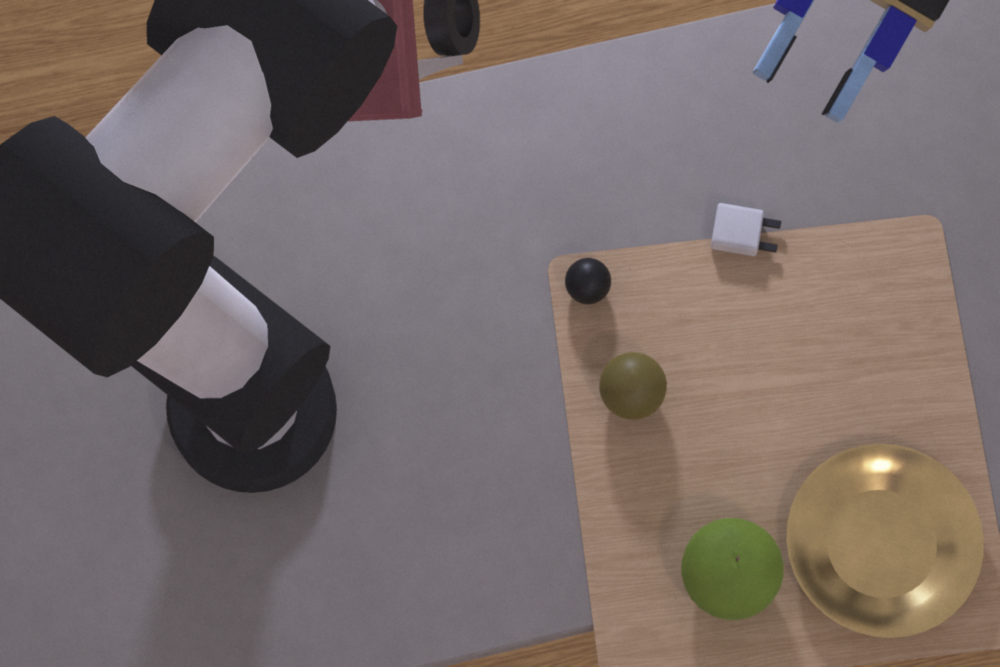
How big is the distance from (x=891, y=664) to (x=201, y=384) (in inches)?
54.42

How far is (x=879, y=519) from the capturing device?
71.50 inches

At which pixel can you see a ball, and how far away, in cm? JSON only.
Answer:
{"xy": [587, 280], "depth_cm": 184.1}

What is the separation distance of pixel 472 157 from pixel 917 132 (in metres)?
0.39

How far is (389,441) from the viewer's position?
6.051ft

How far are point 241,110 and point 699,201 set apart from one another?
2.218 ft

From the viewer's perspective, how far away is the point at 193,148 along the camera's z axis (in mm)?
1295

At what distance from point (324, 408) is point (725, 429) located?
0.34 meters

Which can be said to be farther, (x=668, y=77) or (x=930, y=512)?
(x=668, y=77)

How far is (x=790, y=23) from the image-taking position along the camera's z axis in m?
1.65

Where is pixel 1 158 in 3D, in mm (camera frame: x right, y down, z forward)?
(-287, -101, 1255)

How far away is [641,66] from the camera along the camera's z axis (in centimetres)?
194.2

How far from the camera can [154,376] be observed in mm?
1659

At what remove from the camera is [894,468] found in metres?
1.82

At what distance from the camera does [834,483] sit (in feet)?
5.96

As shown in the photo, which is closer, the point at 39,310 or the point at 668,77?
the point at 39,310

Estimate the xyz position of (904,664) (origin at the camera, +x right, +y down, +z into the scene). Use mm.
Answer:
(500, 409, 2697)

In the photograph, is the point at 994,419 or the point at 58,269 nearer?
the point at 58,269
